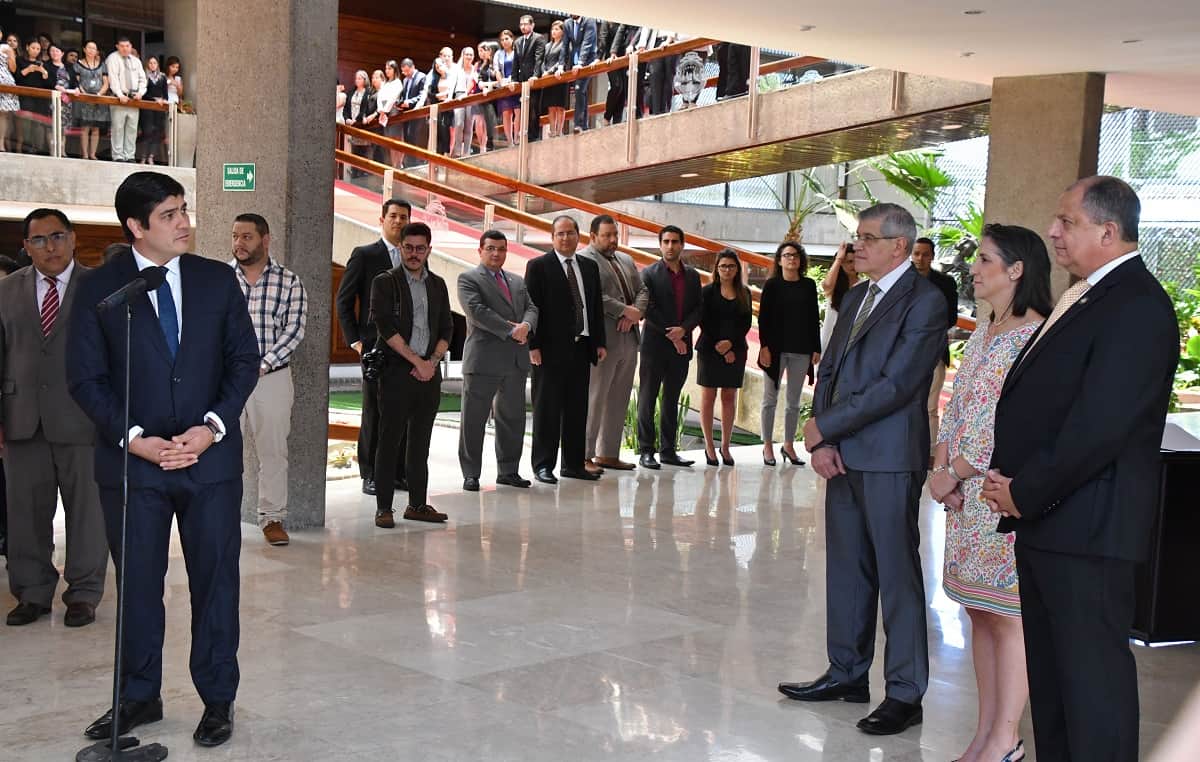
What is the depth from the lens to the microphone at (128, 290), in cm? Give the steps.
Opposite edges: (98, 309), (167, 270)
Real span parallel to the image plane ≈ 22.3 cm
Apparent span = √((167 − 98)² + (309 − 270)²) = 79 px
Focal length ≈ 1300 px
Distance = focal length × real span ÷ apparent span = 1300 × 22.3 ÷ 79 = 367.0 cm
